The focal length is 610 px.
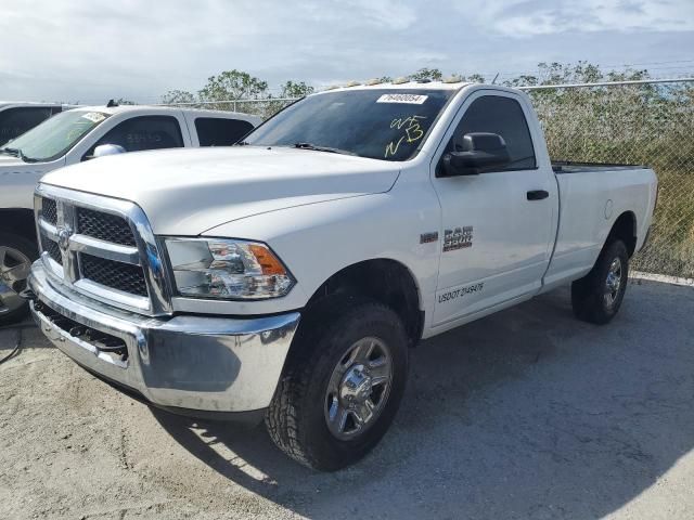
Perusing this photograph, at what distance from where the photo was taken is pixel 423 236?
10.7 feet

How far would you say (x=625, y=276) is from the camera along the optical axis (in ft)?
19.3

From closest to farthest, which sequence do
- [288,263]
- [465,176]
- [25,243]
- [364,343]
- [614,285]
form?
[288,263] < [364,343] < [465,176] < [25,243] < [614,285]

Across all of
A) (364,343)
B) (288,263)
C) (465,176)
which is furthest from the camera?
(465,176)

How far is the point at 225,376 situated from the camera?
2.50 metres

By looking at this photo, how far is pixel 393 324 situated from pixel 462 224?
80cm

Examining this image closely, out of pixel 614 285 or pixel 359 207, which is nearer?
pixel 359 207

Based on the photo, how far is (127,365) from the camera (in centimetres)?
257

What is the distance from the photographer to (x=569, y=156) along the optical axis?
9.41 metres

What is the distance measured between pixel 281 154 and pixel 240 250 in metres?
1.27

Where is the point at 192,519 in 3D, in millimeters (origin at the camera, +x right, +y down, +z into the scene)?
(-687, 1155, 2705)

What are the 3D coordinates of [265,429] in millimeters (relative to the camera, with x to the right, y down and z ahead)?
(-478, 990, 3549)

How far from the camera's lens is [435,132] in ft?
11.8

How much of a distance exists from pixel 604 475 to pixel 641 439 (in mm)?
561

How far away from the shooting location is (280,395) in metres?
2.79

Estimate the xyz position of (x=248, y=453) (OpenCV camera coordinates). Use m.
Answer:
(-0.53, 1.04, 3.27)

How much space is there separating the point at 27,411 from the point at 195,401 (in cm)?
169

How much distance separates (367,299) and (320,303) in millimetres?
274

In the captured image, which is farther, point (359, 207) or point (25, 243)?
point (25, 243)

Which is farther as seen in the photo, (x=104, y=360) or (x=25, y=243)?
(x=25, y=243)

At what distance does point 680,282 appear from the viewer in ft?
24.2

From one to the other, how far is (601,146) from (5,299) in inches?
317

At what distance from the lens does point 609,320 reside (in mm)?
5766
